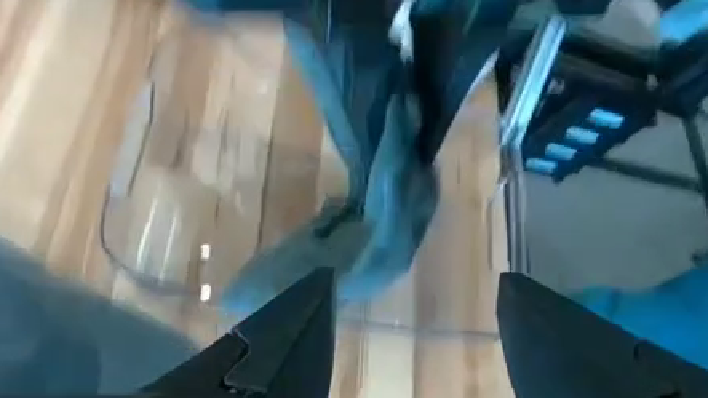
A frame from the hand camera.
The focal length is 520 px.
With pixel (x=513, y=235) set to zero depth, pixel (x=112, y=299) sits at -5 inches.
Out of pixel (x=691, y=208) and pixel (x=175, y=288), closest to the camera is pixel (x=175, y=288).
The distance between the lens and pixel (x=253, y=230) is 16 inches.
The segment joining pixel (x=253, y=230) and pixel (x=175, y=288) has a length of 3 inches.
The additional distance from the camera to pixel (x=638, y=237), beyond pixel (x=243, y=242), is 52 inches.
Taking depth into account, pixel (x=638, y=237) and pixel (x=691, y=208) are 14 inches apart.
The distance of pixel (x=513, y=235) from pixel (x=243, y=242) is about 10 inches.
